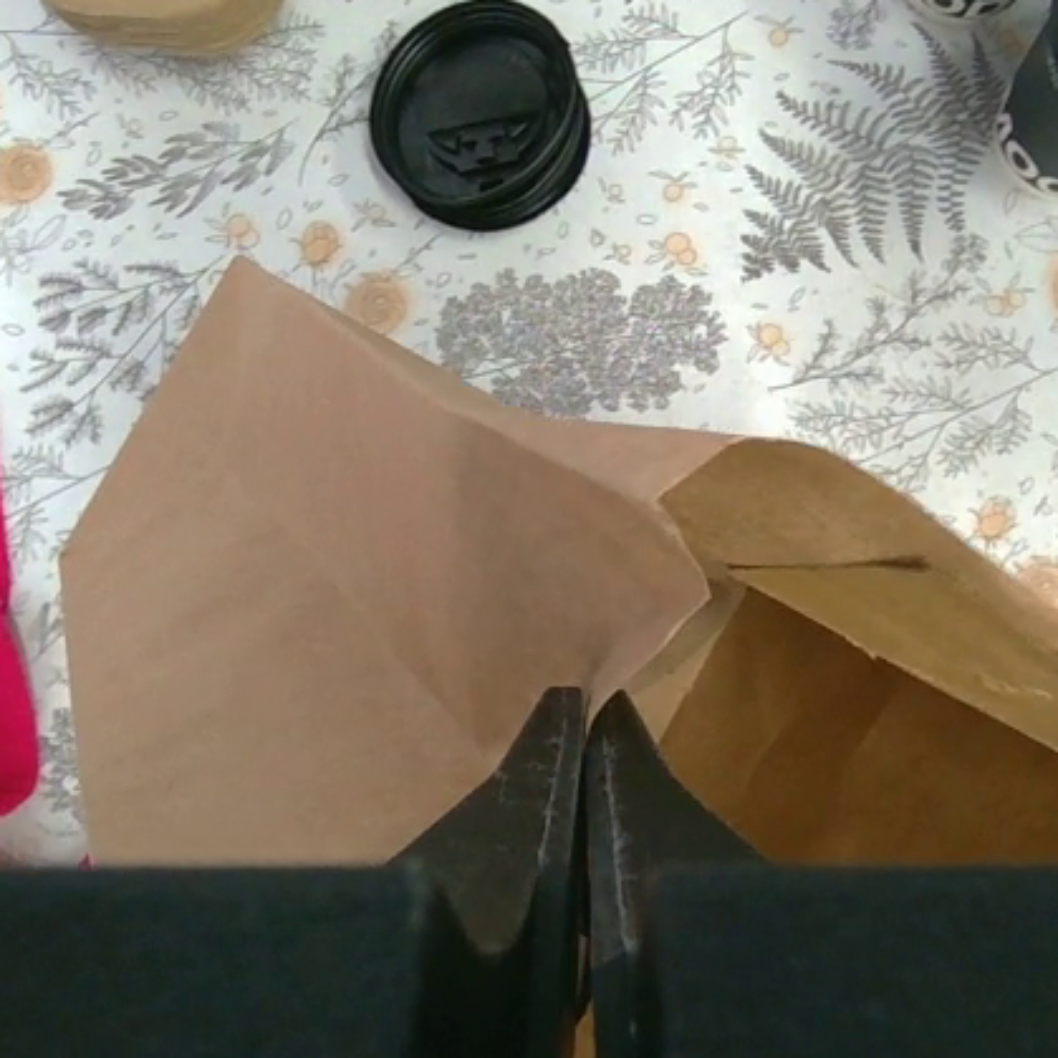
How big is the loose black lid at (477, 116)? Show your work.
Real size: about 9.7 cm
Opposite edges: (442, 11), (513, 224)
Size in the image = sqrt((513 - 442)^2 + (224 - 11)^2) = 225 px
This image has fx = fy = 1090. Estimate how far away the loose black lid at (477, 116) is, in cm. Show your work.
Distance = focal length * real size / size in the image = 1090 * 9.7 / 225 = 47.0 cm
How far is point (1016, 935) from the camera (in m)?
0.03
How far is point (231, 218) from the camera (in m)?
0.50
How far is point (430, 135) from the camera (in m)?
0.47
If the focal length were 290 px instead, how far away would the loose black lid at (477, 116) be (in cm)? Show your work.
Distance = focal length * real size / size in the image = 290 * 9.7 / 225 = 12.5 cm
